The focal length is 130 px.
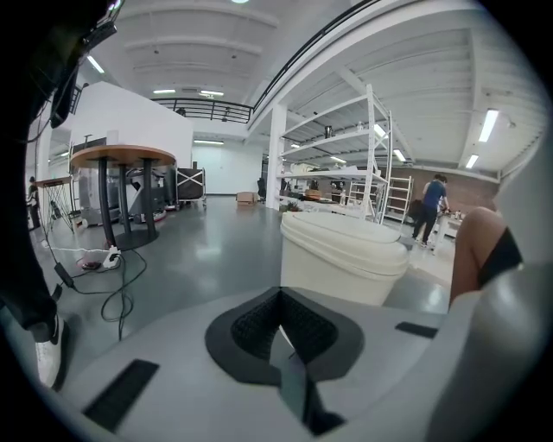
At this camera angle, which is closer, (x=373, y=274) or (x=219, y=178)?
(x=373, y=274)

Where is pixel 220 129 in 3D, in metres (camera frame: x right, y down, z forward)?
(-1.977, -3.266, 3.747)

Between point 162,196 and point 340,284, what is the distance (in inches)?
91.69

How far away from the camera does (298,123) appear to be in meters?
3.081

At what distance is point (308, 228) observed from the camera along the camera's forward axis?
242mm

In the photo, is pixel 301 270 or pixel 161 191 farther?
pixel 161 191

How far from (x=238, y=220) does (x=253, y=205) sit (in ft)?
4.865

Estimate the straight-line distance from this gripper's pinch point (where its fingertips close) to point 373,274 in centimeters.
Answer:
13.5

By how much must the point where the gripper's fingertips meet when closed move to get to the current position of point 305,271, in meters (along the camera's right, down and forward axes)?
(0.050, 0.049, 0.150)

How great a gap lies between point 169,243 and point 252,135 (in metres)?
4.554

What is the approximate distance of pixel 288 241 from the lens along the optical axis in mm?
304

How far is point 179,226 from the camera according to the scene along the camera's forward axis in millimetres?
1320

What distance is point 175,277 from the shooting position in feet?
1.907

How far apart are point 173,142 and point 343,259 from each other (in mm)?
3723

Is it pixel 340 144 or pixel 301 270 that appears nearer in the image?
pixel 301 270

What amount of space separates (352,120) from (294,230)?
2108 millimetres

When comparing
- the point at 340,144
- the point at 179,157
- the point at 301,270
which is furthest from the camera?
the point at 179,157

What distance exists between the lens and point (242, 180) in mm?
5549

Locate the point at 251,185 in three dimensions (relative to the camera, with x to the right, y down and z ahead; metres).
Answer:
(-1.220, -1.722, 5.770)

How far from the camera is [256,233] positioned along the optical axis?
1.356m

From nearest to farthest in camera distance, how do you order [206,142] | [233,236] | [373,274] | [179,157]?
1. [373,274]
2. [233,236]
3. [179,157]
4. [206,142]

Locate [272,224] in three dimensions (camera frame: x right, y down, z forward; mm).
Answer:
(-67, 18, 1720)

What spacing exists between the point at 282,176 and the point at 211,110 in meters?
4.020

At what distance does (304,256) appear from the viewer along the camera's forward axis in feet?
0.849

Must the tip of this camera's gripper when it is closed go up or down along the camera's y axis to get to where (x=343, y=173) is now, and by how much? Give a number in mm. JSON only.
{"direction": "up", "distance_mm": 597}

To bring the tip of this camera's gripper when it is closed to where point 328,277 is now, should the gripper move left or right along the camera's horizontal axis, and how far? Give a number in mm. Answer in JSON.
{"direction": "right", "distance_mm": 82}

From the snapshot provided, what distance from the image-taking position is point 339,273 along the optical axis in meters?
0.195
